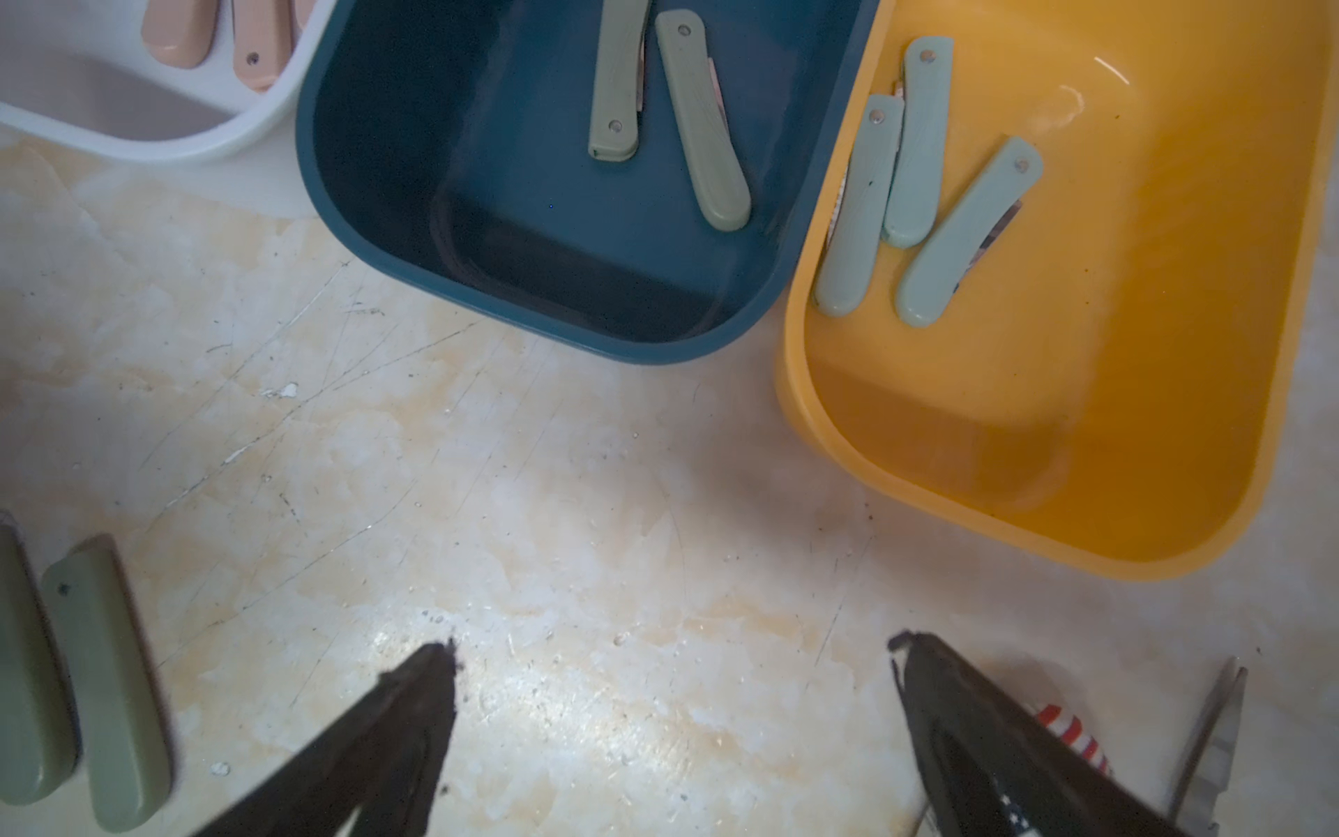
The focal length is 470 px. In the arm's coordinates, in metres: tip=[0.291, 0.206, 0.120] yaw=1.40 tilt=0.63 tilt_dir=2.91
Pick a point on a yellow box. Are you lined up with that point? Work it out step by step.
Yellow box: at (792, 384)
Going straight down, the gripper lands at: (662, 584)
Error right in the picture: about 0.039 m
Error up in the picture: about 0.068 m
Picture right, in the arm's axes = (cos(yaw), sin(yaw)) = (cos(1.40), sin(1.40)) = (0.170, 0.985)
Picture up, in the arm's axes = (-sin(yaw), cos(yaw)) = (-0.985, 0.170)
Move = error right * picture right + error up * picture up = 0.039 * (0.170, 0.985) + 0.068 * (-0.985, 0.170) = (-0.060, 0.050) m
Goal = tip + move = (0.291, 0.206) + (-0.060, 0.050) = (0.231, 0.256) m
Length of the move = sqrt((-0.060)^2 + 0.050^2) = 0.078 m
Lined up (within 0.02 m)? 0.078 >= 0.02, so no
